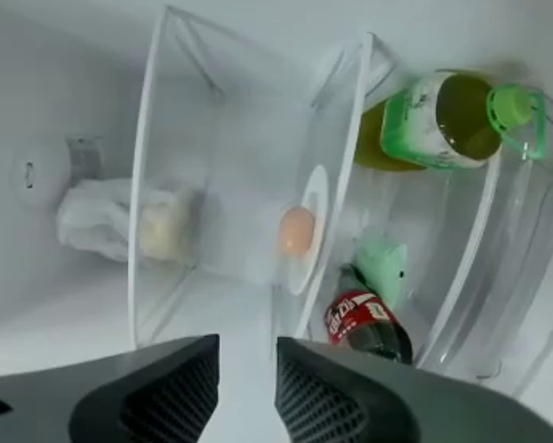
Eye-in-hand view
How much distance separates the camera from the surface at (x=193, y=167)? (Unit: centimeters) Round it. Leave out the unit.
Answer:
49
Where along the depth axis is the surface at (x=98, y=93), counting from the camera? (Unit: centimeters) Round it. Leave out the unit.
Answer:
34
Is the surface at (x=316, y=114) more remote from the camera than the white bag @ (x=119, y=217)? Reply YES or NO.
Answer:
YES
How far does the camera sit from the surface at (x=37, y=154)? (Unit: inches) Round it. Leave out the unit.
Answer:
10
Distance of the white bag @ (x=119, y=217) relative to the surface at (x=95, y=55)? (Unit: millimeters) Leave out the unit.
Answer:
270
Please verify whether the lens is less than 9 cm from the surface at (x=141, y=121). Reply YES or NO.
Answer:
NO
